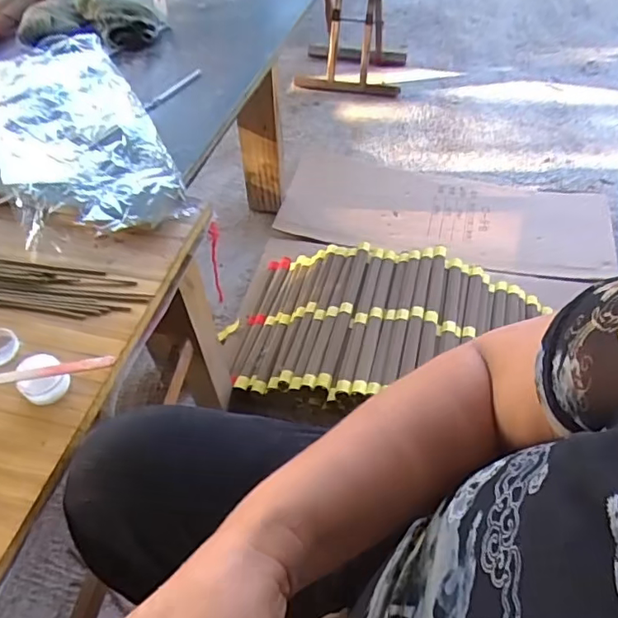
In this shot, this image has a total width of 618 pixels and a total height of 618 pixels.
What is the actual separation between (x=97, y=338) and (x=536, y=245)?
953 mm

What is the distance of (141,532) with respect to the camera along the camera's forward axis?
0.378 meters

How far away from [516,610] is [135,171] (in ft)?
1.874

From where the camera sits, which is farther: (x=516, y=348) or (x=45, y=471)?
(x=45, y=471)

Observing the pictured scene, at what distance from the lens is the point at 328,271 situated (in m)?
0.957

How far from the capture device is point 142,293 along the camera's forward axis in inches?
20.84

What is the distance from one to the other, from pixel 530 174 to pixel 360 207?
0.438 meters

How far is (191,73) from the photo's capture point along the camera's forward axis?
777 millimetres

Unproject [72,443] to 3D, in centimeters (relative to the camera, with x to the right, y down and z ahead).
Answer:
(-19.0, 10.9, 43.6)

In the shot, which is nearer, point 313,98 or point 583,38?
point 313,98

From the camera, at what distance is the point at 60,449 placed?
16.94 inches

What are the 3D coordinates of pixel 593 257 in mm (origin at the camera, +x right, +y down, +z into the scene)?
(589, -104, 1097)

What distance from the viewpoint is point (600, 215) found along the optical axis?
1.194 metres

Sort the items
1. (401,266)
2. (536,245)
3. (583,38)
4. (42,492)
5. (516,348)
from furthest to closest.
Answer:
(583,38) → (536,245) → (401,266) → (42,492) → (516,348)

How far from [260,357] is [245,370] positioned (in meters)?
0.033

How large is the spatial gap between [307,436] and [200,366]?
359mm

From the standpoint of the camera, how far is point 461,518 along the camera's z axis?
23.8 cm

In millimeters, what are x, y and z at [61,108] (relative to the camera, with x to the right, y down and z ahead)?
(-300, -242, 690)

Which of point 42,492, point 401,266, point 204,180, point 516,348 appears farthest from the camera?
point 204,180

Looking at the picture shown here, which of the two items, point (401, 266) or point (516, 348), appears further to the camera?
point (401, 266)

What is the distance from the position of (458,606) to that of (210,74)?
2.455 ft

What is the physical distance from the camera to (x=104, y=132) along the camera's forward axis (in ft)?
2.151

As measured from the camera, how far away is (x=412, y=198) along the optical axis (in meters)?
1.244
